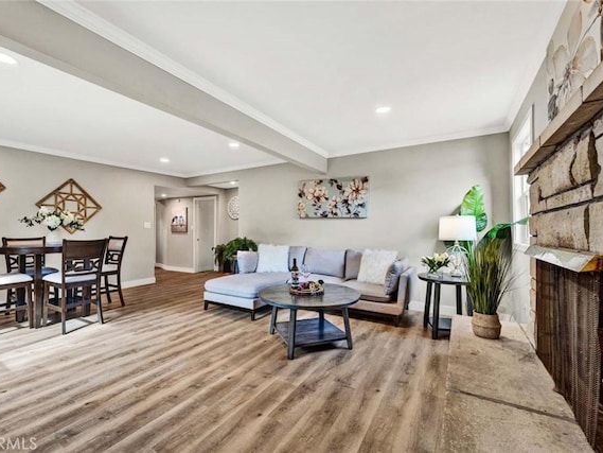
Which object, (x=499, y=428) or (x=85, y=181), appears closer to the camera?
(x=499, y=428)

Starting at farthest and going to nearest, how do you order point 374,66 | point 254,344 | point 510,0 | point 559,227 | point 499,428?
point 254,344 → point 374,66 → point 510,0 → point 559,227 → point 499,428

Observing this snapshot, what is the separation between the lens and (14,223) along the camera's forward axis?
4213 mm

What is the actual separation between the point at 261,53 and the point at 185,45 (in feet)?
1.74

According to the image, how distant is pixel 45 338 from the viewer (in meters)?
2.94

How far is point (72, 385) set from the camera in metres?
2.10

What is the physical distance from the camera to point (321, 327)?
313 cm

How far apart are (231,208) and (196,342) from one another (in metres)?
5.19

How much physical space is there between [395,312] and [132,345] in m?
2.80

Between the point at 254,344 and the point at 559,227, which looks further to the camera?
the point at 254,344

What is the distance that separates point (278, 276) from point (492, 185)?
3.05 metres

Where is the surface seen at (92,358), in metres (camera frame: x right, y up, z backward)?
(-1.85, -1.16, -2.55)

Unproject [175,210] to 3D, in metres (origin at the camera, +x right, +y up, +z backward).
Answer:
(-3.59, 0.45, -8.27)

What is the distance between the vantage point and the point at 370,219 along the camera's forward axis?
4615mm

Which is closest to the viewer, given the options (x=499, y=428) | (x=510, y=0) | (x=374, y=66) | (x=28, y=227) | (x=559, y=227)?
(x=499, y=428)

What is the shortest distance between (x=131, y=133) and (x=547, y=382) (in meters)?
4.63

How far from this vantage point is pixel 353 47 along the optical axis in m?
2.11

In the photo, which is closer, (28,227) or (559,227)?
(559,227)

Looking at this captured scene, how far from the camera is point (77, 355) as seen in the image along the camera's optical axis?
8.48ft

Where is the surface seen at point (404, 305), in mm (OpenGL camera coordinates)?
(1252, -961, -3676)

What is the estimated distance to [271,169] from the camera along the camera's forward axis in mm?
5557

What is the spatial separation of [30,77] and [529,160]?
3657mm

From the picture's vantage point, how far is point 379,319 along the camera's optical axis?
3742mm
